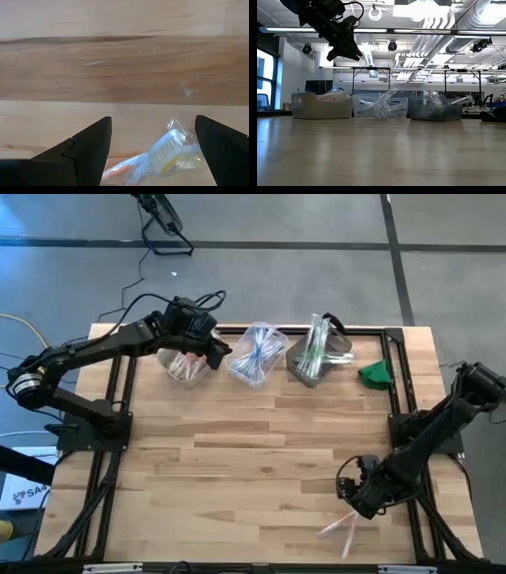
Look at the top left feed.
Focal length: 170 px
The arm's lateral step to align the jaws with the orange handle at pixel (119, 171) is 3 centimetres left.
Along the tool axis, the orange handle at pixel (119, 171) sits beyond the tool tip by 2 centimetres.
